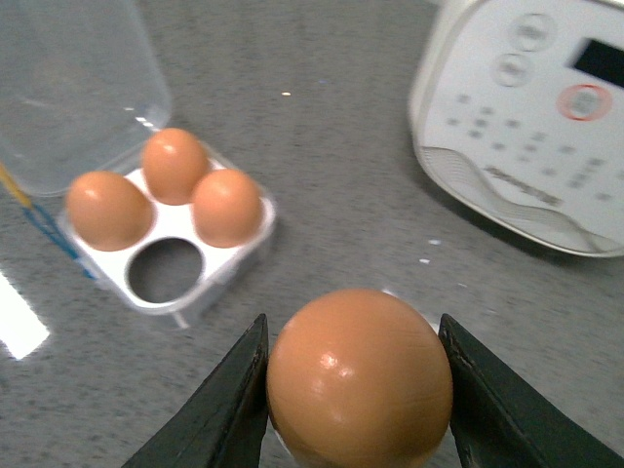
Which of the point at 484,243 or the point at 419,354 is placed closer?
the point at 419,354

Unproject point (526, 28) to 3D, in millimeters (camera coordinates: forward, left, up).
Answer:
(172, -96, 94)

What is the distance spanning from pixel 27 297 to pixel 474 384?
0.26 metres

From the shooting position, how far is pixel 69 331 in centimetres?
22.8

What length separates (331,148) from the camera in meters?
0.32

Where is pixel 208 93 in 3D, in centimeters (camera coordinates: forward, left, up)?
(35.8, 9.7, 13.5)

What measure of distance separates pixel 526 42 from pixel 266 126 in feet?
0.69

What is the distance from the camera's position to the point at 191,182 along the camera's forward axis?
9.22 inches

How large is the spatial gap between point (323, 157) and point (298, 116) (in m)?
0.06

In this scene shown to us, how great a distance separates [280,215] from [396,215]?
0.09 meters

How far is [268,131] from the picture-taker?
0.33m

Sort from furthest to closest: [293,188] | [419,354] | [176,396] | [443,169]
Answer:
[293,188] > [443,169] > [176,396] > [419,354]

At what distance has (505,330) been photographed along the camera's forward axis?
0.784 feet

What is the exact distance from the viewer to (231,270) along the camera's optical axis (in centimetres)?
22.3

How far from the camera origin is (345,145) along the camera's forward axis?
0.33m

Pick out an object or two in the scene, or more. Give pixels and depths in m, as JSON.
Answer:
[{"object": "egg", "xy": [360, 376], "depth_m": 0.073}, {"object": "box", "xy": [236, 266], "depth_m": 0.225}]

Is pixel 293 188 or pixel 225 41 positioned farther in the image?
pixel 225 41

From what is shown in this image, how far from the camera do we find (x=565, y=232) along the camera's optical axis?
0.762 ft
